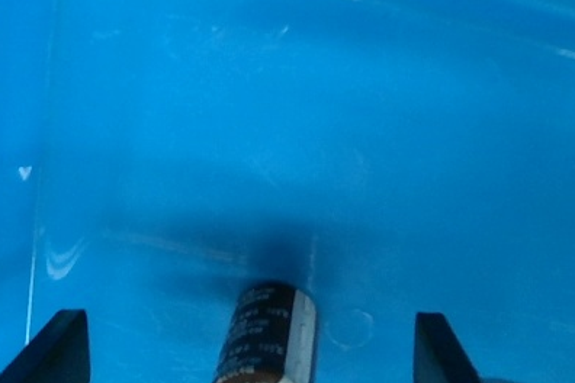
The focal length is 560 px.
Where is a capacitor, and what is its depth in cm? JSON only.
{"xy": [269, 366], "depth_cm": 15.4}
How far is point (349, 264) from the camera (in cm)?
18.3
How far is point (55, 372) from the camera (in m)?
0.131
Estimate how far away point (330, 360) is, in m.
0.196
